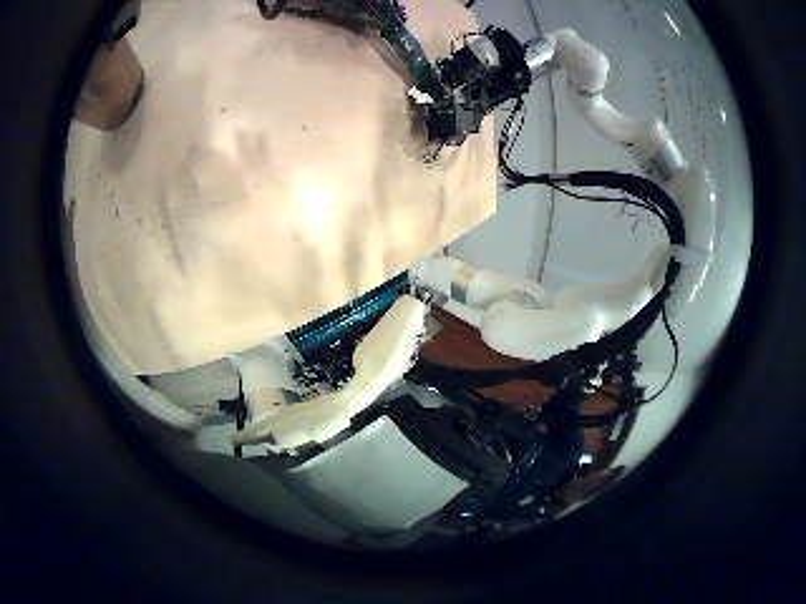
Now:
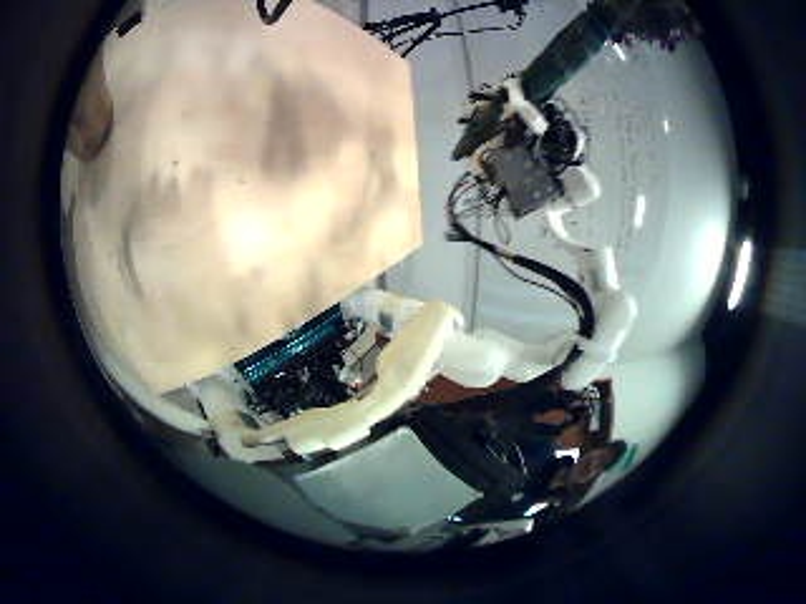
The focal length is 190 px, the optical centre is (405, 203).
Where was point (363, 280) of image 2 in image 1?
[436, 246]
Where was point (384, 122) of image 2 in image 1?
hidden
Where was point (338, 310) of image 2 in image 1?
[406, 278]
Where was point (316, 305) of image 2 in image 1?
[384, 271]
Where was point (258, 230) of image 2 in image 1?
[323, 183]
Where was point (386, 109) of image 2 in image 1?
hidden
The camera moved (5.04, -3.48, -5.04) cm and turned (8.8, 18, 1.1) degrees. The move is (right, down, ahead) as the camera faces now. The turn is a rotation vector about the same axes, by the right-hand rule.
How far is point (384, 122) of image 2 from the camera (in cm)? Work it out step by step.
In image 1: hidden, so can't triangulate
Depth by eye ≈ 58.7 cm
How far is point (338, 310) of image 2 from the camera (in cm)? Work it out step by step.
In image 1: (406, 278)
Lens distortion: too large to triangulate
Depth by eye ≈ 49.1 cm
